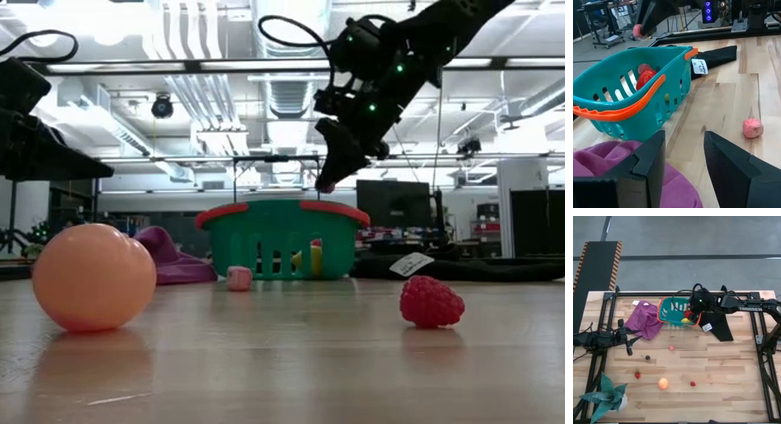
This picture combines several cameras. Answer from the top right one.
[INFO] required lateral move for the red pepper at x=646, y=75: Left.
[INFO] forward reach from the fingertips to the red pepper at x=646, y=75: 12 in.
